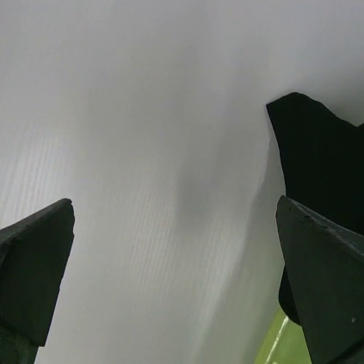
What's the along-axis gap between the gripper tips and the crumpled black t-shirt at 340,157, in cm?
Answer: Around 4.9 cm
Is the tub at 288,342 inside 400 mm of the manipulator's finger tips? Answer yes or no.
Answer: Yes
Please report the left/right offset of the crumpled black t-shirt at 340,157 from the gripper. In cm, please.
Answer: Right by 9.7 cm
